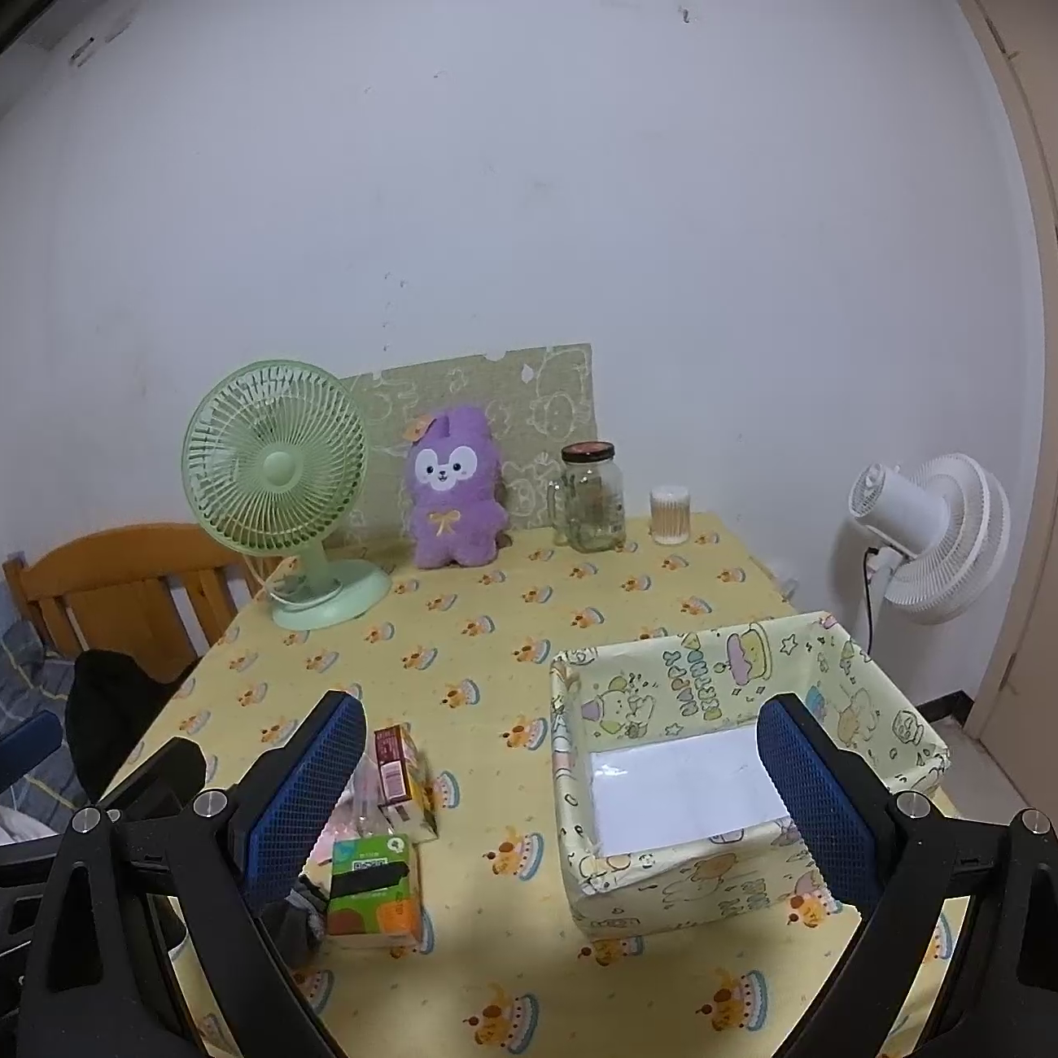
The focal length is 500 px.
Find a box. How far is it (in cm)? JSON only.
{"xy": [376, 880], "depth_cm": 23.4}
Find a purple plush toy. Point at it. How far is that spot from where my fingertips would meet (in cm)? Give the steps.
Where the fingertips would meet: at (563, 696), depth ≈ 12.9 cm
Purple plush toy: at (452, 468), depth ≈ 66.4 cm
Ahead = object depth - fingertip depth = 66.4 - 12.9 = 53.5 cm
Right of the fingertips ≈ -14.6 cm
Down from the fingertips ≈ -15.8 cm
Straight-line distance = √(ahead² + right² + down²) = √(53.5² + (-14.6)² + (-15.8)²) = 57.7 cm
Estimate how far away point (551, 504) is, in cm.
78.2
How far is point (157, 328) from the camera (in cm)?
59.3
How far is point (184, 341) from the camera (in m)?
0.613
